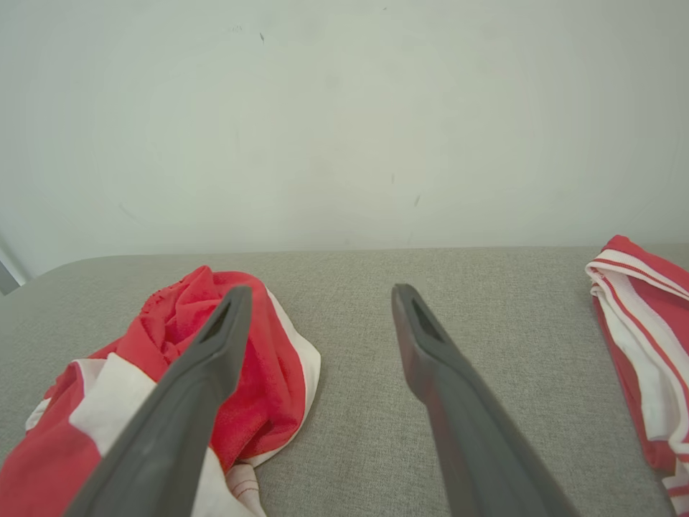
Q1. which of pixel x=226, y=19 and pixel x=255, y=439 does the camera see from farther away
1) pixel x=226, y=19
2) pixel x=255, y=439
A1. 1

Q2. Depth to pixel x=316, y=80, please.
1) 10.6 in
2) 6.3 in
3) 17.9 in
A2. 3

Q3. Pixel x=305, y=413: less than 20 in from camera?
1) Yes
2) No
A3. 1

Q4. How far does pixel x=453, y=180 lie from the point of view of this shot?
1) 34.8 in
2) 18.9 in
A4. 2

Q5. Camera-to-pixel x=583, y=70 range?
1) 23.7 in
2) 15.0 in
A5. 2

Q6. What's the 3D distance pixel x=226, y=19 to pixel x=583, y=70?
1) 4.5 in
2) 17.0 in
3) 2.3 in
4) 8.8 in
A6. 2

Q7. Find the depth of pixel x=618, y=499.
1) 0.6 in
2) 6.2 in
3) 2.9 in
4) 1.3 in
A7. 2

